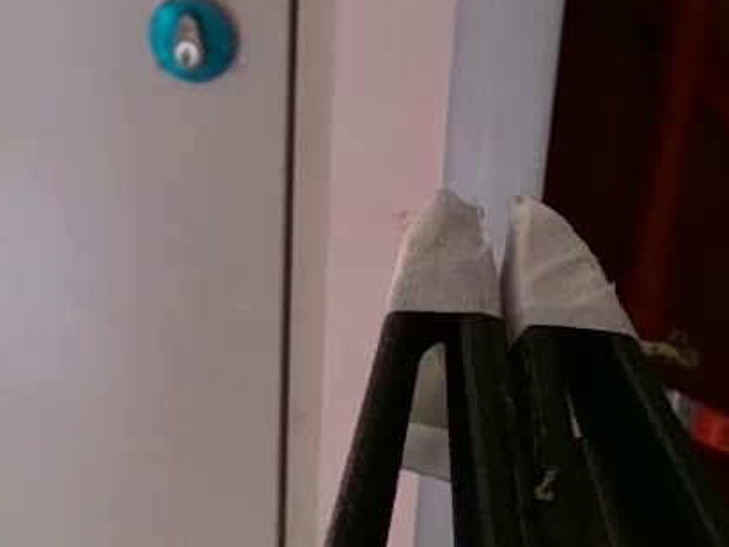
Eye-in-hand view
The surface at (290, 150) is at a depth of 683 millimetres.
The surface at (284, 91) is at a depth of 668 millimetres.
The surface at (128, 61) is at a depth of 682 millimetres.
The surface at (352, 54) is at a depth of 617 millimetres.
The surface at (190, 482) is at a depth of 795 millimetres.
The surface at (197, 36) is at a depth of 655 millimetres.
